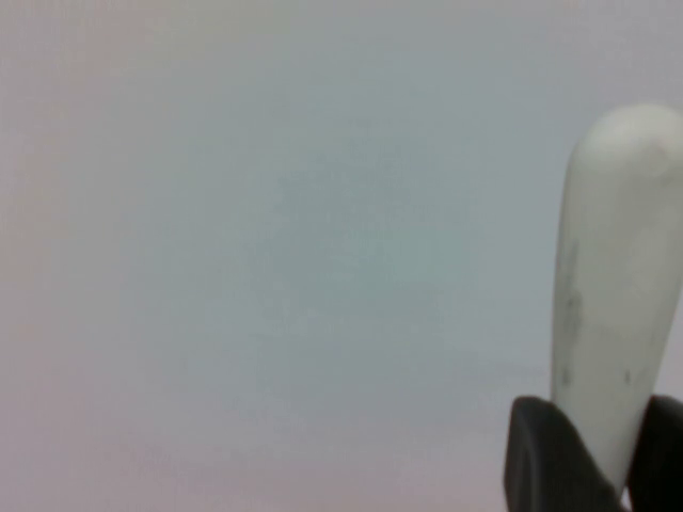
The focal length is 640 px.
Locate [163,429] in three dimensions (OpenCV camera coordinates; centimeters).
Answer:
(-8.8, 8.7, 33.6)

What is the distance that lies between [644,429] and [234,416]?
0.243 meters

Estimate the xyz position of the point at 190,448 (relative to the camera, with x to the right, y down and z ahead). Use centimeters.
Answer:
(-7.3, 9.6, 33.4)

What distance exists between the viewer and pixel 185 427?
33.4 cm

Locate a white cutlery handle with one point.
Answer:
(619, 267)

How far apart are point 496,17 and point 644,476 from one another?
22.9 centimetres

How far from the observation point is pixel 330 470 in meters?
0.319

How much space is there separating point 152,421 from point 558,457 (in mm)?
282

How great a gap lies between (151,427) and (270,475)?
0.068 metres

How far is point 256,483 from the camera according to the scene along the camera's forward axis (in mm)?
328

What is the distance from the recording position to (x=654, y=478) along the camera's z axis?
0.108m

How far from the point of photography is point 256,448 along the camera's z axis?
0.326m

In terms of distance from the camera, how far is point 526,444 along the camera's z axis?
0.099 meters

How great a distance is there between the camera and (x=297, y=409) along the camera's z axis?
0.320m

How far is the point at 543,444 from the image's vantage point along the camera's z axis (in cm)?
9.5
